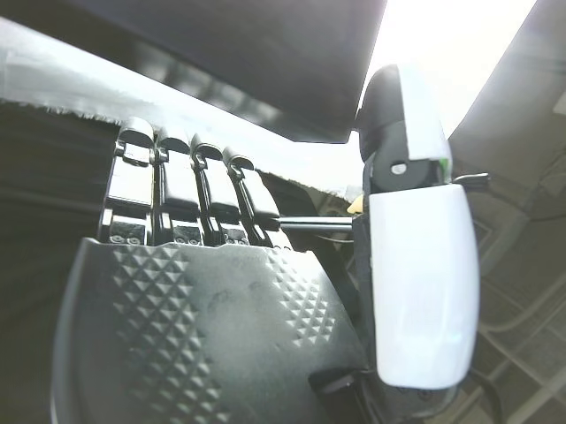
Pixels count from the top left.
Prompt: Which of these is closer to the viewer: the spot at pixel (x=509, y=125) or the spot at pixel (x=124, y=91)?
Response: The spot at pixel (x=124, y=91)

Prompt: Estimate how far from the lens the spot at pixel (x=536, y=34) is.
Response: 1.82 m

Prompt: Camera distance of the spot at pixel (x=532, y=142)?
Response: 1.87 m

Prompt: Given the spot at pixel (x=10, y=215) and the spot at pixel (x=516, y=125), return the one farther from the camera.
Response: The spot at pixel (x=516, y=125)

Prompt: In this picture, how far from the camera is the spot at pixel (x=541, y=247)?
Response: 1.90 m

